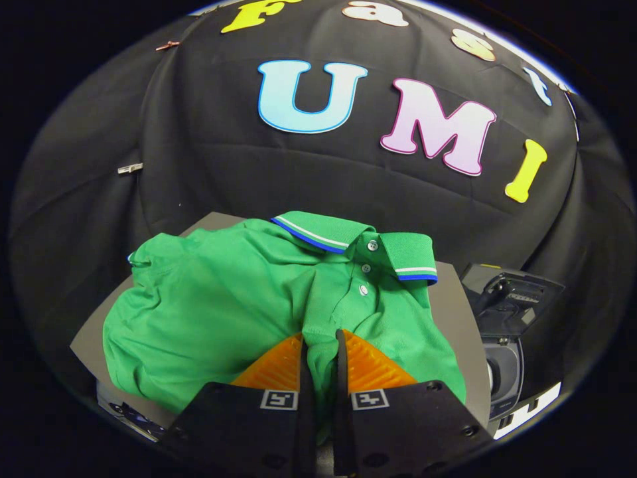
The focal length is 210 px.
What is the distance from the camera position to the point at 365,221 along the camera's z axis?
74.5 cm

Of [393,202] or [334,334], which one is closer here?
[334,334]

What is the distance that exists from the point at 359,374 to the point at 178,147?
36.27 inches

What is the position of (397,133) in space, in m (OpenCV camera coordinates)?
(0.240, -0.376, 0.551)

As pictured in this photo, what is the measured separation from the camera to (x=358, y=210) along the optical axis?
2.379ft

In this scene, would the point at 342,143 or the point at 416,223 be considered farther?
the point at 416,223

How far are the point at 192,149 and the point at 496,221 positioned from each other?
123.1 cm

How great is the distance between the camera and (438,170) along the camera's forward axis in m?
0.590

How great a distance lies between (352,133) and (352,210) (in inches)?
11.74

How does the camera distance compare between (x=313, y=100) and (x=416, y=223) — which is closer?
(x=313, y=100)

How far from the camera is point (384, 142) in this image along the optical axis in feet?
1.891

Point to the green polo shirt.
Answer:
[215, 312]

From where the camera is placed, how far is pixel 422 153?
570mm

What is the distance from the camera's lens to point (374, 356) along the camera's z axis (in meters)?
0.098

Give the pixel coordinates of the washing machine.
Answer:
(503,332)

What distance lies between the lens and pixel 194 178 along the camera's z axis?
27.61 inches

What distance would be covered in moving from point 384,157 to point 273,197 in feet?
1.332

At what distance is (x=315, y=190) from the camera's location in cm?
70.0

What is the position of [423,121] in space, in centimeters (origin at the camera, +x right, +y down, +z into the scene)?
(31.9, -42.6, 50.6)
